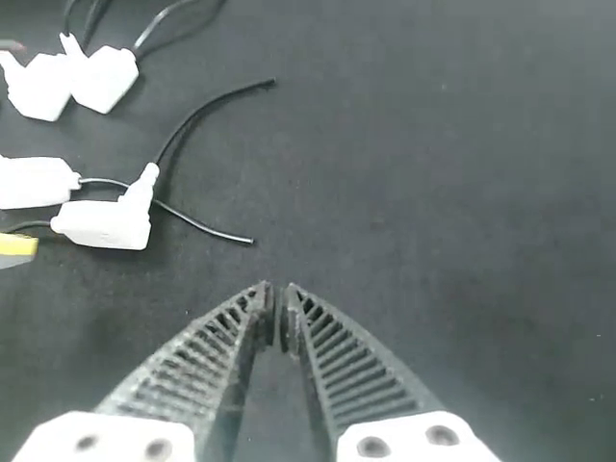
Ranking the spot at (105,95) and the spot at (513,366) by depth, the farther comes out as the spot at (105,95).
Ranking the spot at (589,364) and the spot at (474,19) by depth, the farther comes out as the spot at (474,19).
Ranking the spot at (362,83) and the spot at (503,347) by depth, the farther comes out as the spot at (362,83).
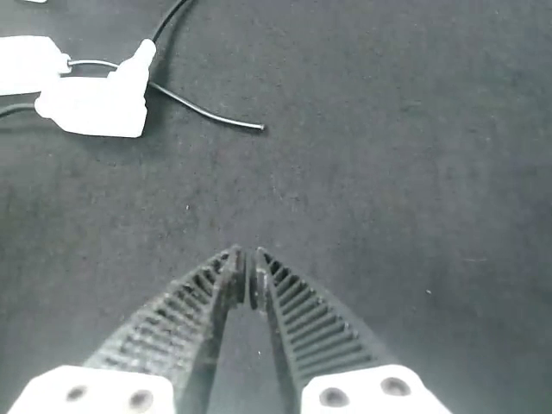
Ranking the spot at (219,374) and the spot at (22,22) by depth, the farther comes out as the spot at (22,22).
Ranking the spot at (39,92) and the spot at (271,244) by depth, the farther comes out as the spot at (39,92).
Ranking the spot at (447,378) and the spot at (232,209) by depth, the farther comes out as the spot at (232,209).
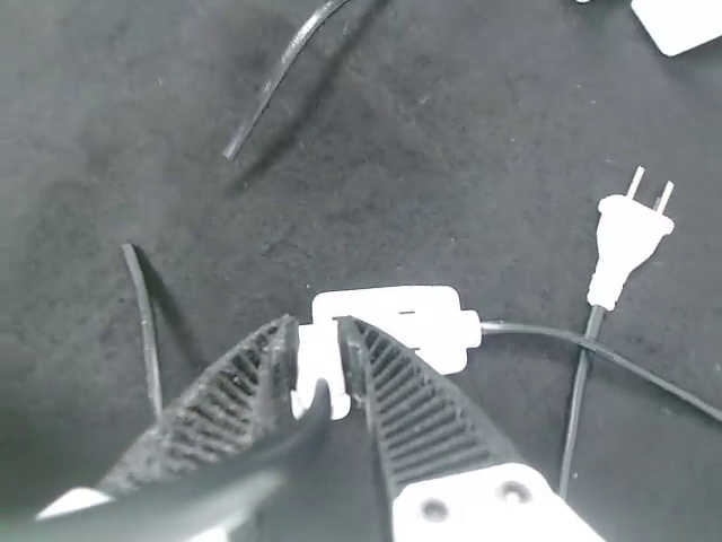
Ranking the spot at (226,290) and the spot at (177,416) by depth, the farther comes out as the spot at (226,290).
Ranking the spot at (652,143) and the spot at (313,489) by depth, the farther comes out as the spot at (652,143).
